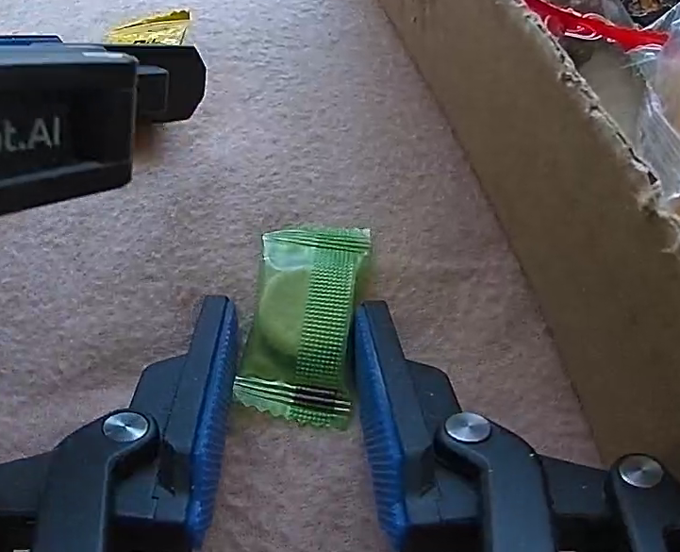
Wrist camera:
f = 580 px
Along the camera's viewing axis, point (345,14) is 17.7 centimetres out.
Along the camera's viewing axis, point (88,368) is 11.7 centimetres out.
Along the camera's viewing axis, point (140,449) is 7.9 centimetres out.
Along the camera's viewing axis, point (591,246) is 9.5 centimetres out.
Along the camera's viewing axis, point (275,82) is 16.1 centimetres out.
Along the camera's viewing axis, point (338,124) is 15.5 centimetres out.
